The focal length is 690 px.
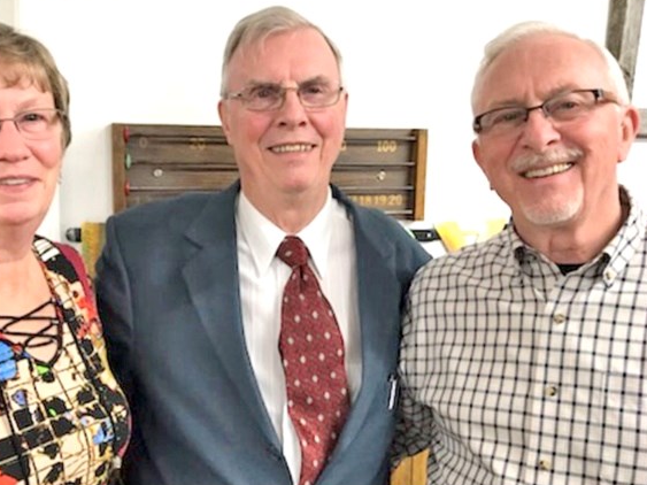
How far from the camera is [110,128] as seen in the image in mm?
1621

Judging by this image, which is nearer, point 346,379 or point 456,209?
point 346,379

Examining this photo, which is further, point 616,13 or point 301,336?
point 616,13

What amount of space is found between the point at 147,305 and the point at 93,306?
9cm

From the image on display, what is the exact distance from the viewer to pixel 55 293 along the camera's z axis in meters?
0.89

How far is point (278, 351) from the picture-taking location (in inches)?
41.5

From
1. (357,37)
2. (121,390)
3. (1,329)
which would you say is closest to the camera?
(1,329)

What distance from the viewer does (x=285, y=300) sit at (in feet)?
3.51

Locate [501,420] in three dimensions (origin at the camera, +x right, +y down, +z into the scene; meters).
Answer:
(0.26, 0.26, 1.02)

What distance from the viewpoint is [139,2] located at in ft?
5.35

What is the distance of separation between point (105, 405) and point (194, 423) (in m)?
0.16

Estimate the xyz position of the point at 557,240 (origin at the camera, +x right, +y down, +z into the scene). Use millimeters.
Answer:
(343, -3, 1033)

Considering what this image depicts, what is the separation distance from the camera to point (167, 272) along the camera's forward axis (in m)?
1.05

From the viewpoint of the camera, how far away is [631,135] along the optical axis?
107 centimetres

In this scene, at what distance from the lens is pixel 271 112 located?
3.61 feet

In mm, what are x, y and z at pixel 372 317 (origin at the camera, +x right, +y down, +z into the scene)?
(79, 121, 1110)

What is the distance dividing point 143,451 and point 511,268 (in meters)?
0.63

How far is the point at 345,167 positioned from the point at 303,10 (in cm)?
42

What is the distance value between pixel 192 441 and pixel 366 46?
1.23m

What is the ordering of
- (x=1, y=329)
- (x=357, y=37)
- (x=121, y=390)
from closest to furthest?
(x=1, y=329)
(x=121, y=390)
(x=357, y=37)

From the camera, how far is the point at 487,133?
1.07m

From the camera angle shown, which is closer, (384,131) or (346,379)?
(346,379)

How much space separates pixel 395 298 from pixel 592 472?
0.38 meters
